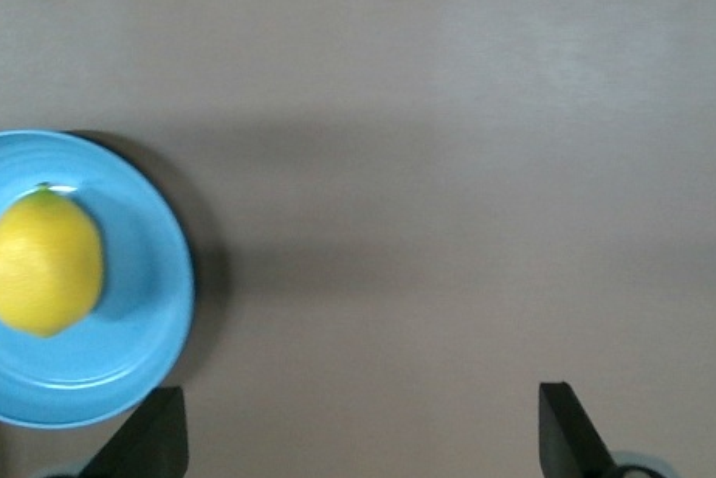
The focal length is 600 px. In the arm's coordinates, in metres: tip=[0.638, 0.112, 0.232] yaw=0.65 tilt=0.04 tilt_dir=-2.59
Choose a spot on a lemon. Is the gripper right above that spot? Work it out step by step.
Lemon: at (41, 261)
Where the gripper would land: (399, 224)
Offset right in the picture: about -0.202 m
Offset up in the picture: about -0.008 m
Picture right, in the arm's axes = (cos(yaw), sin(yaw)) = (cos(0.65), sin(0.65)) = (0.796, 0.605)
Picture up, in the arm's axes = (-sin(yaw), cos(yaw)) = (-0.605, 0.796)
Move = offset right * picture right + offset up * picture up = -0.202 * (0.796, 0.605) + (-0.008) * (-0.605, 0.796) = (-0.156, -0.129) m
Target = tip + move = (0.638, 0.112) + (-0.156, -0.129) = (0.482, -0.017) m
Distance to move = sqrt((-0.156)^2 + (-0.129)^2) = 0.202 m
Lined up (within 0.02 m)? 0.202 >= 0.02, so no
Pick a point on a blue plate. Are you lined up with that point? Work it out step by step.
Blue plate: at (144, 334)
Where the gripper would land: (399, 224)
Offset right in the picture: about -0.169 m
Offset up in the picture: about -0.071 m
Picture right, in the arm's axes = (cos(yaw), sin(yaw)) = (cos(0.65), sin(0.65)) = (0.796, 0.605)
Picture up, in the arm's axes = (-sin(yaw), cos(yaw)) = (-0.605, 0.796)
Move = offset right * picture right + offset up * picture up = -0.169 * (0.796, 0.605) + (-0.071) * (-0.605, 0.796) = (-0.092, -0.159) m
Target = tip + move = (0.638, 0.112) + (-0.092, -0.159) = (0.546, -0.047) m
Distance to move = sqrt((-0.092)^2 + (-0.159)^2) = 0.184 m
Lined up (within 0.02 m)? 0.184 >= 0.02, so no
